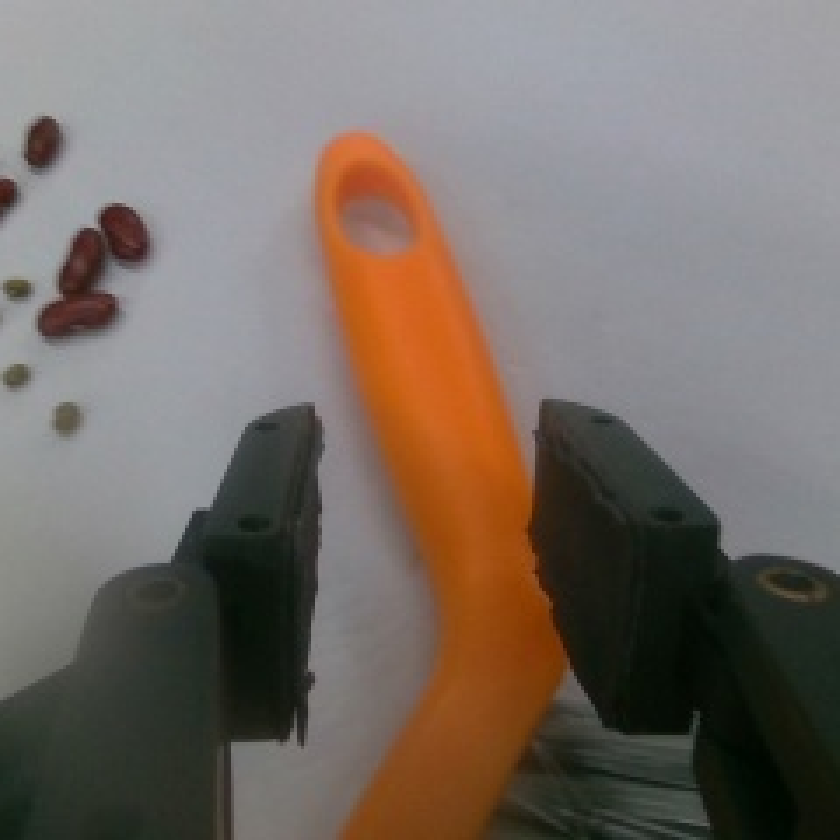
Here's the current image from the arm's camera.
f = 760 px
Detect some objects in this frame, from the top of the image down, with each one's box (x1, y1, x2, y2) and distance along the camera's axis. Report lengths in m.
red kidney bean: [24, 116, 63, 168], 0.175 m
orange handled brush: [315, 133, 564, 840], 0.134 m
red kidney bean: [98, 203, 150, 262], 0.162 m
red kidney bean: [60, 228, 105, 298], 0.159 m
red kidney bean: [38, 290, 119, 340], 0.153 m

